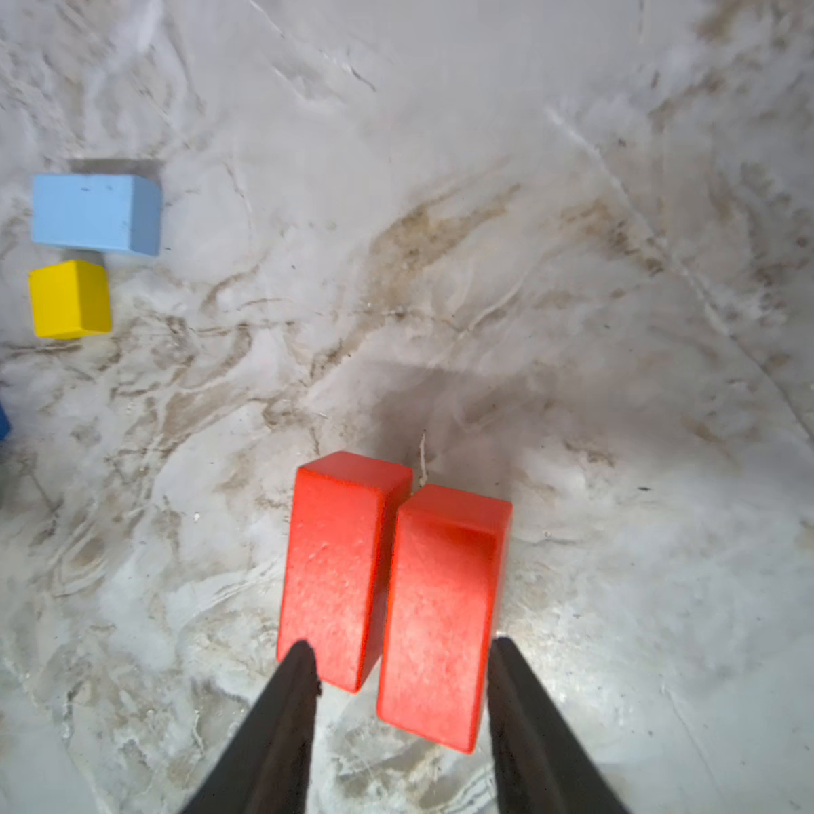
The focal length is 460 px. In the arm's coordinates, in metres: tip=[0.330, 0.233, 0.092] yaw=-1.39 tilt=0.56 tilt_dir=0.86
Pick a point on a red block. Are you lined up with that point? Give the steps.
Red block: pixel (450, 532)
Where the gripper would land: (439, 599)
Offset right in the picture ≈ 0.003 m
Offset up in the picture ≈ 0.018 m
Picture right, in the arm's axes = (cos(yaw), sin(yaw)) = (cos(-1.39), sin(-1.39)) = (0.180, -0.984)
Picture up, in the arm's axes = (-sin(yaw), cos(yaw)) = (0.984, 0.180)
Move = offset right × picture right + offset up × picture up = 0.003 × (0.180, -0.984) + 0.018 × (0.984, 0.180) = (0.018, 0.000) m
New position = tip + move = (0.330, 0.233) + (0.018, 0.000) = (0.348, 0.233) m
Length of the move = √(0.018² + 0.000²) = 0.018 m
Lined up (within 0.02 m)? 0.018 < 0.02, so yes
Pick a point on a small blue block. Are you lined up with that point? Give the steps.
Small blue block: pixel (98, 213)
Where the gripper would land: (439, 599)
Offset right in the picture ≈ -0.160 m
Offset up in the picture ≈ 0.123 m
Picture right, in the arm's axes = (cos(yaw), sin(yaw)) = (cos(-1.39), sin(-1.39)) = (0.180, -0.984)
Picture up, in the arm's axes = (-sin(yaw), cos(yaw)) = (0.984, 0.180)
Move = offset right × picture right + offset up × picture up = -0.160 × (0.180, -0.984) + 0.123 × (0.984, 0.180) = (0.092, 0.180) m
New position = tip + move = (0.330, 0.233) + (0.092, 0.180) = (0.422, 0.413) m
Length of the move = √(0.092² + 0.180²) = 0.202 m
Lined up (within 0.02 m)? 0.202 ≥ 0.02, so no
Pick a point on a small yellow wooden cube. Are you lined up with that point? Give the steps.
Small yellow wooden cube: pixel (70, 286)
Where the gripper would land: (439, 599)
Offset right in the picture ≈ -0.179 m
Offset up in the picture ≈ 0.095 m
Picture right, in the arm's axes = (cos(yaw), sin(yaw)) = (cos(-1.39), sin(-1.39)) = (0.180, -0.984)
Picture up, in the arm's axes = (-sin(yaw), cos(yaw)) = (0.984, 0.180)
Move = offset right × picture right + offset up × picture up = -0.179 × (0.180, -0.984) + 0.095 × (0.984, 0.180) = (0.061, 0.193) m
New position = tip + move = (0.330, 0.233) + (0.061, 0.193) = (0.391, 0.426) m
Length of the move = √(0.061² + 0.193²) = 0.202 m
Lined up (within 0.02 m)? 0.202 ≥ 0.02, so no
